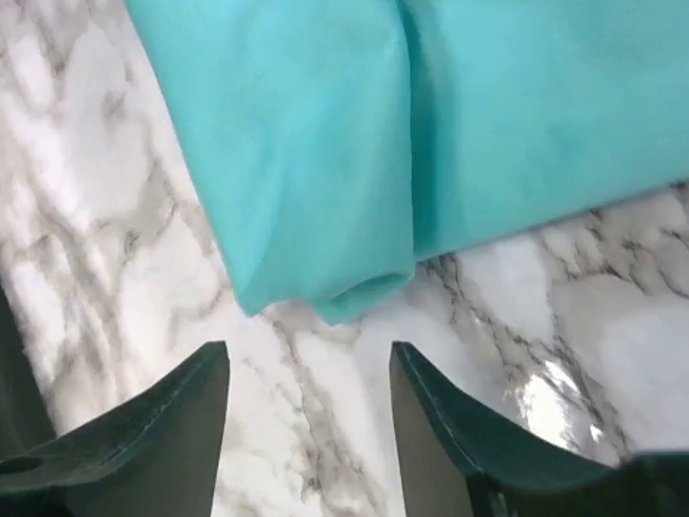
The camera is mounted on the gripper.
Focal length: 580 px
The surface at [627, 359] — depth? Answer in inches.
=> The surface at [627, 359] sits about 6.6 inches away.
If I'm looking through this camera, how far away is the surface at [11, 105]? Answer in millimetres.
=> Depth: 296 millimetres.
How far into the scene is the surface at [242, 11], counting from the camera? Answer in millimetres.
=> 173 millimetres or so.
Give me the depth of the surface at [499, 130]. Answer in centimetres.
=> That's 17.2 centimetres.
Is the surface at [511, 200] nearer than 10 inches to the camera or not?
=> Yes.
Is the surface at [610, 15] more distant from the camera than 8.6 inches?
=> No.
